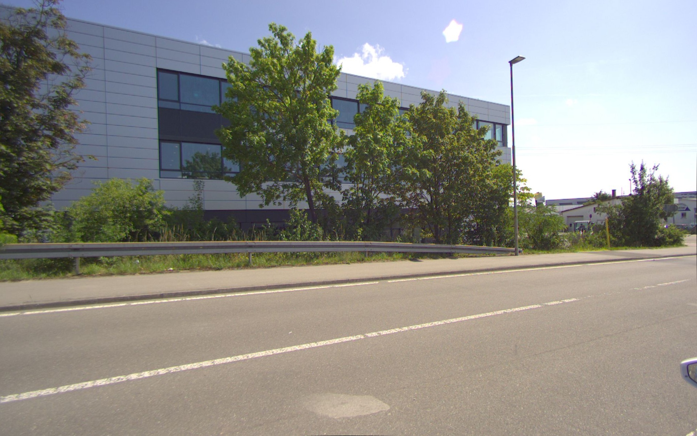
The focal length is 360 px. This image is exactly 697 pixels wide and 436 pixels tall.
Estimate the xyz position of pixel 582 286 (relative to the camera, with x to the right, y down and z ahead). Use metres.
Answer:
(5.49, 1.49, 8.47)

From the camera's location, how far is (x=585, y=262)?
527 inches

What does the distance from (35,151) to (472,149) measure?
16.7 meters

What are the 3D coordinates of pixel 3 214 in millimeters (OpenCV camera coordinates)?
(-8758, -147, 8989)

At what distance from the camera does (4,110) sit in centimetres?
942

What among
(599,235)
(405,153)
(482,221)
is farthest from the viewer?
(599,235)

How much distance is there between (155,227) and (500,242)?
14.3 meters

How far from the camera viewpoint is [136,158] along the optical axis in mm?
21888

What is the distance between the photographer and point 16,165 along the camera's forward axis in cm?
977

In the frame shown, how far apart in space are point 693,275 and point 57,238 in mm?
17261

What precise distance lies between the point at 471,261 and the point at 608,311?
243 inches

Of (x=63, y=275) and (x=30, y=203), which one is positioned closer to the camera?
(x=63, y=275)

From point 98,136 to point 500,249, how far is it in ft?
74.7

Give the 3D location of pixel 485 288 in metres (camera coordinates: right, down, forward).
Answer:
(3.01, 1.46, 8.01)

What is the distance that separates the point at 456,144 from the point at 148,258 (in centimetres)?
1193

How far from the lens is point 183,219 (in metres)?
12.6

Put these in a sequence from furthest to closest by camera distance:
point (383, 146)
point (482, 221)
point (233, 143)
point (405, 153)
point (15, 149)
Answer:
point (482, 221) → point (405, 153) → point (383, 146) → point (233, 143) → point (15, 149)

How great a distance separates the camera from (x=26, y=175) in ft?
31.1

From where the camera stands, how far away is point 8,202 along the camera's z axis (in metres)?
9.22

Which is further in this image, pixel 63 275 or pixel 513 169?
pixel 513 169

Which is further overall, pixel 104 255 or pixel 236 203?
pixel 236 203

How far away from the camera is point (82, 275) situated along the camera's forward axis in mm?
8166

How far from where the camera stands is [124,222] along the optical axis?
34.5 feet
